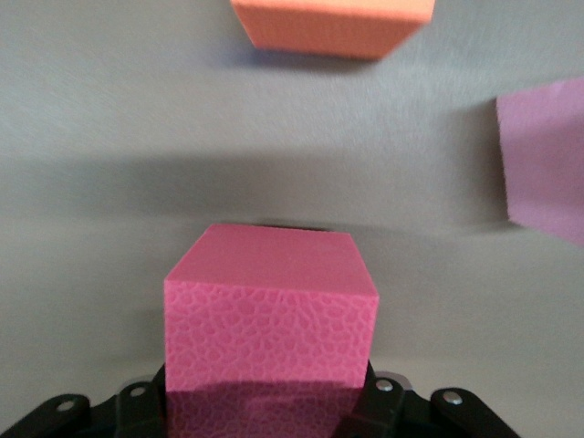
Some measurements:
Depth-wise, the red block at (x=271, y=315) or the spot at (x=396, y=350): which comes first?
The red block at (x=271, y=315) is the nearer one.
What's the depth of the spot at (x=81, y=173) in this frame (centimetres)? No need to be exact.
I'd say 17 cm.
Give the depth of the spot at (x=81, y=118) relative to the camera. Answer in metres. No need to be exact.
The camera is 0.16 m from the spot at (x=81, y=118).
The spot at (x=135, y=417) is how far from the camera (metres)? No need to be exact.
Around 0.09 m.
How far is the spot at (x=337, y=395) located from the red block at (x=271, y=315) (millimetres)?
About 32 mm.
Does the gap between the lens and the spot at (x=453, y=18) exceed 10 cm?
Yes
